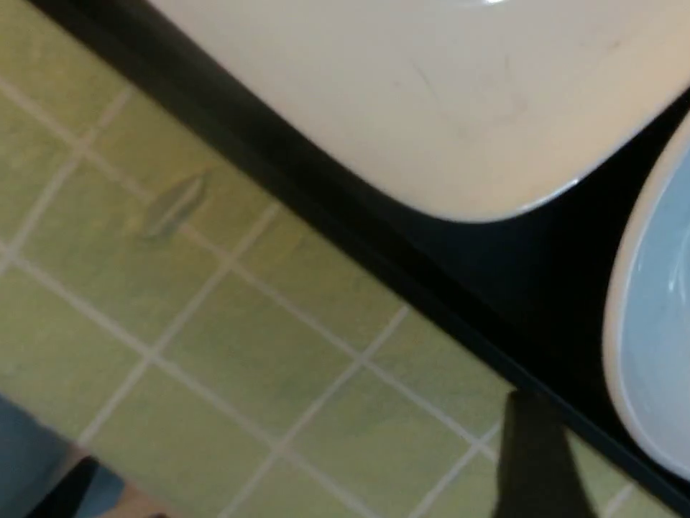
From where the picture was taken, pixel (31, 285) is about 203mm away.
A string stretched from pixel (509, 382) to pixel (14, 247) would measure 149mm.
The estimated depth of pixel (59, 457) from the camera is 219mm.
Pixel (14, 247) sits 200mm from the camera.
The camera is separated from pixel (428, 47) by 166mm.
